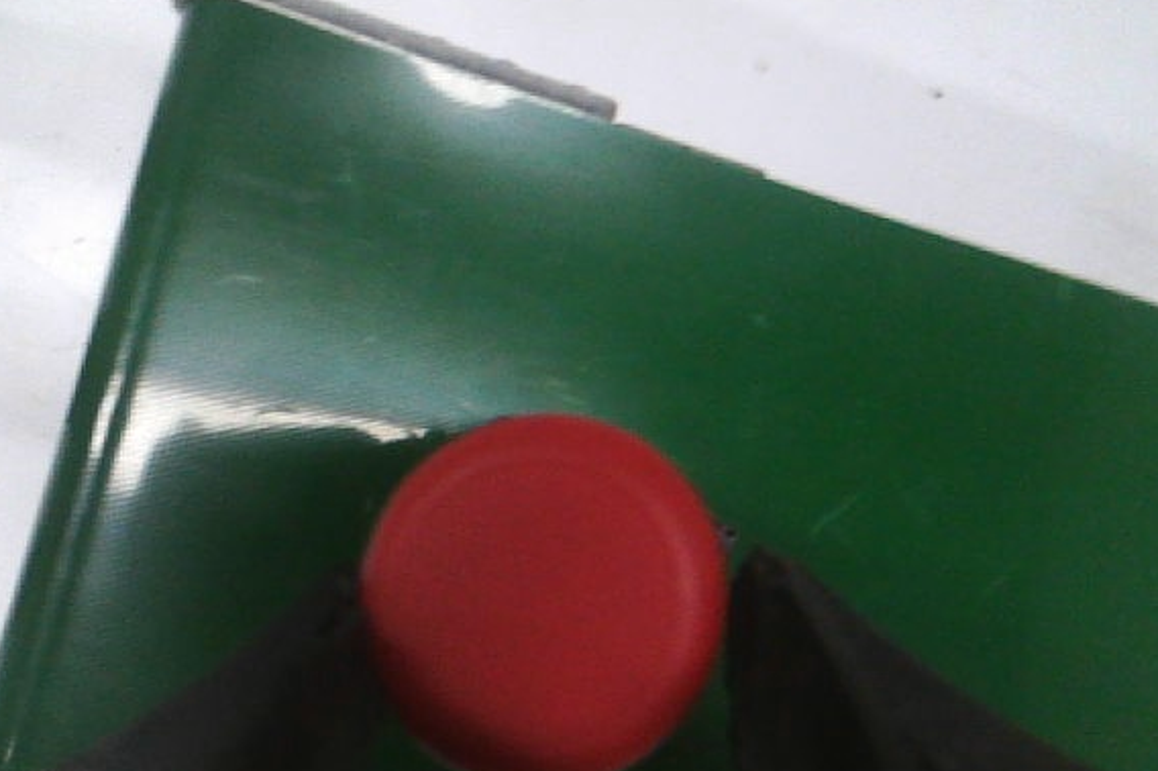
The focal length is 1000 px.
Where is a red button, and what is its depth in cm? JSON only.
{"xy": [547, 563], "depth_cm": 11.1}
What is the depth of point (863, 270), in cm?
20.2
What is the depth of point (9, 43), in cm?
23.1
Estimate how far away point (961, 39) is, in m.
0.296
